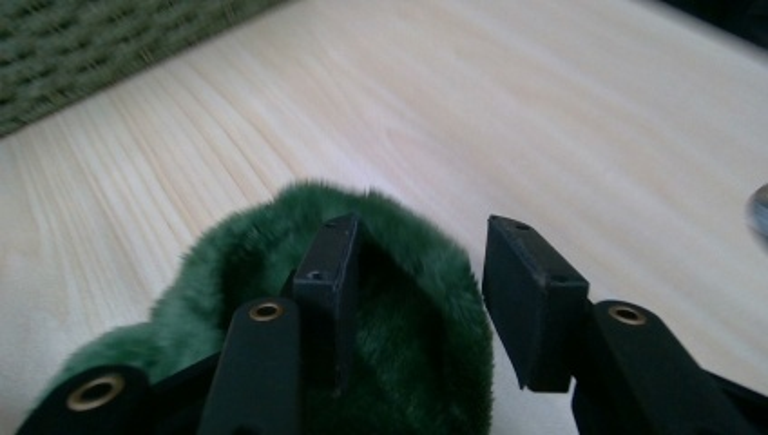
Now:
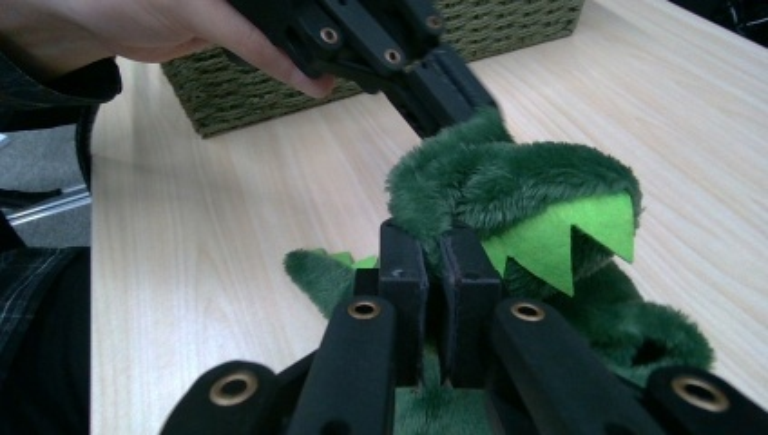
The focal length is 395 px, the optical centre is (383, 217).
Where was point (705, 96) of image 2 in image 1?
[495, 70]
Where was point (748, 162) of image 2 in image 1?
[549, 188]
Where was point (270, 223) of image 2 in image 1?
out of view
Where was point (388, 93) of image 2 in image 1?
moved
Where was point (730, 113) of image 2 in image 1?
[528, 94]
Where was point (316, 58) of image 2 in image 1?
moved
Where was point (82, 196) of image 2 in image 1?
out of view
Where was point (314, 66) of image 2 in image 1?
moved
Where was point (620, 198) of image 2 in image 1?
moved
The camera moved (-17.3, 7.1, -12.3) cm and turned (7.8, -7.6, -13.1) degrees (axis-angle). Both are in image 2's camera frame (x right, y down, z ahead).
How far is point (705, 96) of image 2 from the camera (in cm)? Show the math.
Same point in image 1: (495, 70)
Lens distortion: small
Without the rotation = (495, 70) rotated by (-7.8, 7.6, 13.1) degrees = (574, 157)
Parallax in x = 574 - 705 = -131 px
Pixels from centre = 574 - 383 = 191 px
Depth = (focal length × move right - pixels from centre × move ahead) / parallax = (395 × (-17.3) - 191 × (-12.3)) / (-131) = (-6833.5 - (-2349.3)) / (-131) = -4484.2 / (-131) = 34.2 cm
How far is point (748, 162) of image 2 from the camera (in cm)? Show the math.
Same point in image 1: (549, 188)
Lens distortion: small
Without the rotation = (549, 188) rotated by (-7.8, 7.6, 13.1) degrees = (612, 289)
Parallax in x = 612 - 748 = -136 px
Pixels from centre = 612 - 383 = 229 px
Depth = (focal length × move right - pixels from centre × move ahead) / parallax = (395 × (-17.3) - 229 × (-12.3)) / (-136) = (-6833.5 - (-2816.7)) / (-136) = -4016.8 / (-136) = 29.5 cm
